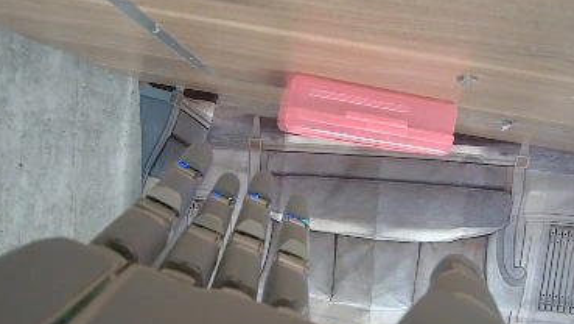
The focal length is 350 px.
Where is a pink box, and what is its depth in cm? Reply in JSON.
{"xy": [336, 111], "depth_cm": 38.5}
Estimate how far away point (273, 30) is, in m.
0.24
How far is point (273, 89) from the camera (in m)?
0.54
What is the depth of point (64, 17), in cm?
30.7
